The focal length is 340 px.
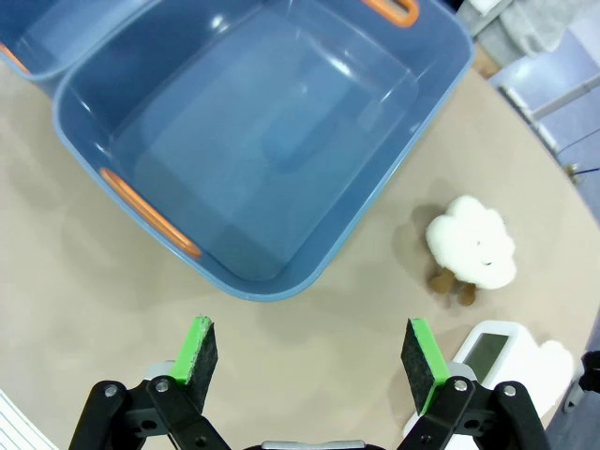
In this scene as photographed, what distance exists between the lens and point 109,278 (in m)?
0.242

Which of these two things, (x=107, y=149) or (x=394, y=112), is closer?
(x=107, y=149)

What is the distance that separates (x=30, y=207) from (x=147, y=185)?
0.403 ft

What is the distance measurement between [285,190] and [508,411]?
22.3cm

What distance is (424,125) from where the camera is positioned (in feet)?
0.641

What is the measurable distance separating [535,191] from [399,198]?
18.8 centimetres

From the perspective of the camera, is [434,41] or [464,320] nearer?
[434,41]

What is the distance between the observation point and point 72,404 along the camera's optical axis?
0.718 ft

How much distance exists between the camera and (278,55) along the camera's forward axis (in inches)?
11.20

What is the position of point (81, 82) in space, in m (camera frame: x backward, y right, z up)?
(-0.176, -0.145, 0.098)

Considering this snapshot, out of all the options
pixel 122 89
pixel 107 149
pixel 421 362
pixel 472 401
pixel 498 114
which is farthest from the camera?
pixel 498 114

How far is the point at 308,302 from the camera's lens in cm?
26.7

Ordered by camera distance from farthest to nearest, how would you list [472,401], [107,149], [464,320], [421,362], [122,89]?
[464,320], [107,149], [122,89], [421,362], [472,401]

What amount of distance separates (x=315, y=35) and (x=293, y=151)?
12.9cm

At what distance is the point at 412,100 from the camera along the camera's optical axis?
30.0 cm

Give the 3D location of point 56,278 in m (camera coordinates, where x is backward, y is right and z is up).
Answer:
(-0.233, -0.206, -0.040)

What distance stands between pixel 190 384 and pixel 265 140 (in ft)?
0.702

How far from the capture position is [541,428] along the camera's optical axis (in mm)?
64

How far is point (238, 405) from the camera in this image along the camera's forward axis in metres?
0.246

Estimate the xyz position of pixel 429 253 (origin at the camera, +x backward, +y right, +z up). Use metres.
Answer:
(-0.291, 0.117, -0.020)

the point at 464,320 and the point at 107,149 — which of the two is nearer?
the point at 107,149

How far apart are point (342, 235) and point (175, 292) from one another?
147 mm

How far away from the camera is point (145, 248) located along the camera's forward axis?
251mm
